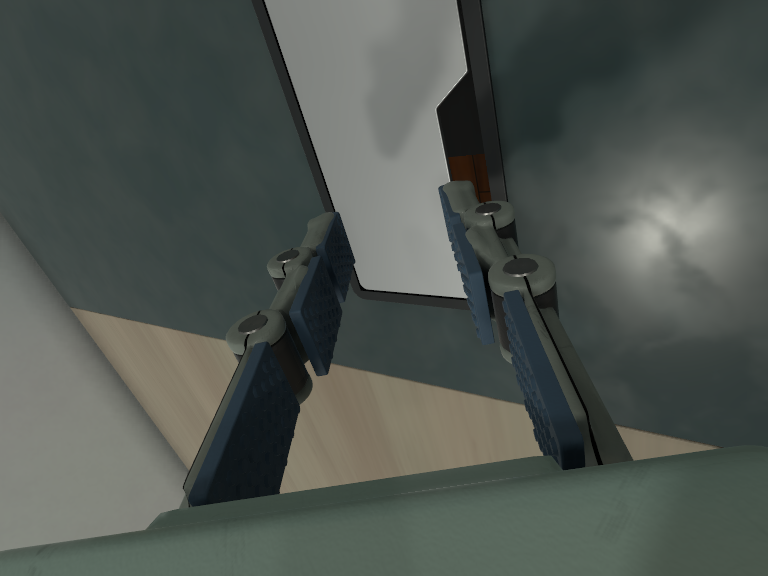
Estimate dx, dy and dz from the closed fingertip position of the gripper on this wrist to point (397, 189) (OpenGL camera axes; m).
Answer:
(0.003, 0.035, -0.059)

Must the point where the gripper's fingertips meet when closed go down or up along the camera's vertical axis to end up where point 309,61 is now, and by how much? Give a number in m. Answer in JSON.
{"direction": "up", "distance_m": 0.092}

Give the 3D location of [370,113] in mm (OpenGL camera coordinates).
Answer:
(-6, 82, -213)

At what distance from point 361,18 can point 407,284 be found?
0.135m

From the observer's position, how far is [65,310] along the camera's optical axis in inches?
24.91

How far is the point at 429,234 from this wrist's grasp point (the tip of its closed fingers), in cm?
6.9

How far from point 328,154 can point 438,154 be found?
6.4 cm

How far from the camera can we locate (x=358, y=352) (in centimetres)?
33.1

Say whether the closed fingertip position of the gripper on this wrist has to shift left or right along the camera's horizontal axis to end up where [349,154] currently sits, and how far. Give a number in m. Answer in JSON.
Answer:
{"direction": "left", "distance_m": 0.022}

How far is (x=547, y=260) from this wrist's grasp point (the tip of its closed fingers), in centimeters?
7.1

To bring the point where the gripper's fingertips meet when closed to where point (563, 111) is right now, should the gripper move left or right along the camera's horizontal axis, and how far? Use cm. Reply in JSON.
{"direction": "right", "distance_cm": 6.5}

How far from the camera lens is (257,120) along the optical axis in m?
0.255

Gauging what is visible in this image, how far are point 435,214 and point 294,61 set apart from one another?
0.331 feet

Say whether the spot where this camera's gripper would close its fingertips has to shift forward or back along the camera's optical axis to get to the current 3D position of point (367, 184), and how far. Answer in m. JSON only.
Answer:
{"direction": "forward", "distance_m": 0.068}

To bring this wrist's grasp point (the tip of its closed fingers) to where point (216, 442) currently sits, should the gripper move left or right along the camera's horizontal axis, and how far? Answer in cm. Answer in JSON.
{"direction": "left", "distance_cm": 3.6}

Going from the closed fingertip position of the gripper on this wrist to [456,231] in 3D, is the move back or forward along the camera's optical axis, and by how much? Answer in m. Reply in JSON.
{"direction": "back", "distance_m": 0.031}

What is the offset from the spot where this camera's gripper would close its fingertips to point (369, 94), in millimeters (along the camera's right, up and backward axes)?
(-11, 74, -38)

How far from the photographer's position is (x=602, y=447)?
7.1 centimetres

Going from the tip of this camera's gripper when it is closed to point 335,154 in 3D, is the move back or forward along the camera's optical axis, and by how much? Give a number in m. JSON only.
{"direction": "forward", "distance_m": 0.067}

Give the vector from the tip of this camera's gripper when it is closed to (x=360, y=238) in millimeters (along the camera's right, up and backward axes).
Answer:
(-18, 13, -92)
